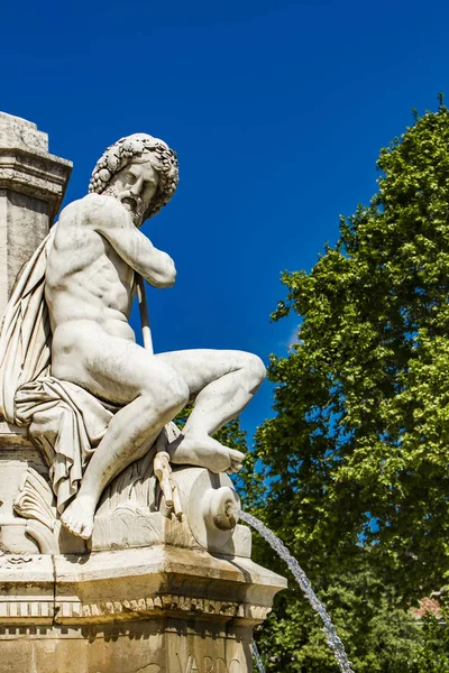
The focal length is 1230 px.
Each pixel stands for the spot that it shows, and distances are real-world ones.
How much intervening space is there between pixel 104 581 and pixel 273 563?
55.5ft

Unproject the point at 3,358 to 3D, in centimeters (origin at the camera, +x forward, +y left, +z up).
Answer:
(785, 140, -14)

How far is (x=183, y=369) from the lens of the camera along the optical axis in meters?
7.99

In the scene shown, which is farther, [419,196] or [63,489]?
[419,196]

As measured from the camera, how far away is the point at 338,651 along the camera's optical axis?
1318cm

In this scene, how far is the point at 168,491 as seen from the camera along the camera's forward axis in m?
7.12

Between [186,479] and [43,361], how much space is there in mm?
1243

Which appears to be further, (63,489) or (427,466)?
(427,466)

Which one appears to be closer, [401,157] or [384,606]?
[401,157]

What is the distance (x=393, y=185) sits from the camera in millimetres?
24812

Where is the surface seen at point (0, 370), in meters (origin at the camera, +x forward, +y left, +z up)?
(7.81, 1.42, -0.22)

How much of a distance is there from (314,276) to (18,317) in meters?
17.3

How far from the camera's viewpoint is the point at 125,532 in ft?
23.5

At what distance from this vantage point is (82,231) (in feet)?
25.9

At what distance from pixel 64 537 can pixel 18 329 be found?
1432 millimetres

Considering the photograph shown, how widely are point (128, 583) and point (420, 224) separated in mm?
18301

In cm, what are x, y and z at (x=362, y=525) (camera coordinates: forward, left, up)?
(2350, -262, -360)

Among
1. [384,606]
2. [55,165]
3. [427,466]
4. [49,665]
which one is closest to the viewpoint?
[49,665]

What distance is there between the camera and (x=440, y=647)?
28750mm

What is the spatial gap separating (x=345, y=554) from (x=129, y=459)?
16841mm

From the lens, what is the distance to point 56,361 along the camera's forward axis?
7758 mm

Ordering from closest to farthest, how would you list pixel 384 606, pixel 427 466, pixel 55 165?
pixel 55 165 → pixel 427 466 → pixel 384 606

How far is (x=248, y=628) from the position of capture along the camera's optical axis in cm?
778
